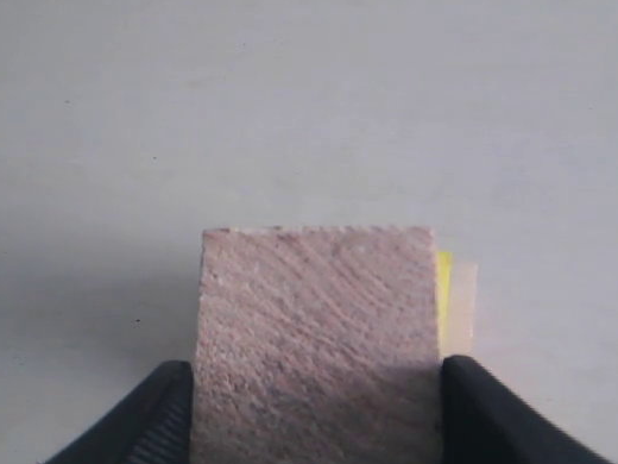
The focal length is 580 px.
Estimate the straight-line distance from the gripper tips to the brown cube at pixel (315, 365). Around 0.008 m to the brown cube at pixel (315, 365).
